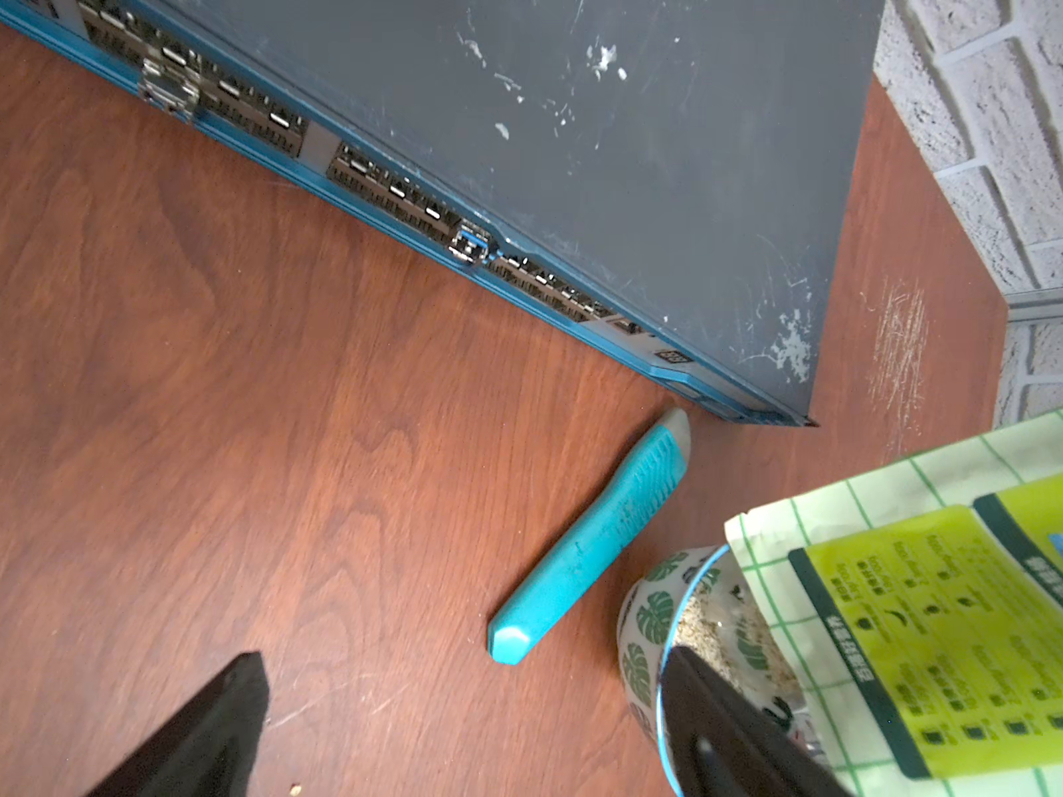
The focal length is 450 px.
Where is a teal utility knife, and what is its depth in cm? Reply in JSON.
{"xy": [652, 469], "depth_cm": 23.4}
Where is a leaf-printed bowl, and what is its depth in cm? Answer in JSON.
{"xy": [657, 599], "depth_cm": 21.1}
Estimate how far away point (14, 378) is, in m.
0.128
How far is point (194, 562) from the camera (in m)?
0.150
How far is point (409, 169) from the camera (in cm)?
13.9
